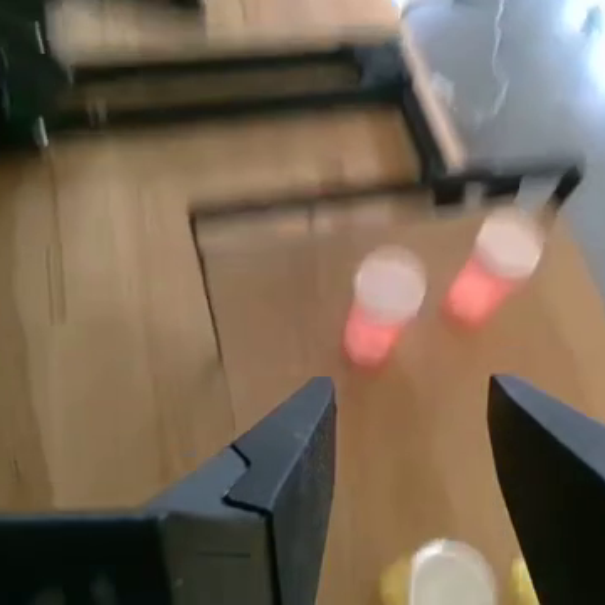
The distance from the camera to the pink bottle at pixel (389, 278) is 20 cm.
